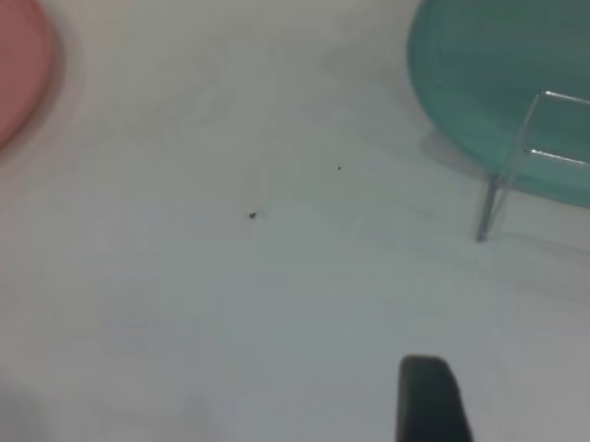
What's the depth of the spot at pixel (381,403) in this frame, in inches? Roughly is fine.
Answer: approximately 17 in
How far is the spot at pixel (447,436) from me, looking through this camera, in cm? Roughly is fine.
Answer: approximately 10 cm
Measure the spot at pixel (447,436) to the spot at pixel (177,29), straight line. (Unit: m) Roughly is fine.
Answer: approximately 0.53 m
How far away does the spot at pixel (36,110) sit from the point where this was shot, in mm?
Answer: approximately 566 mm
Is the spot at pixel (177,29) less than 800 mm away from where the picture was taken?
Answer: yes
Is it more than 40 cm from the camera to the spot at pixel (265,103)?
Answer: yes
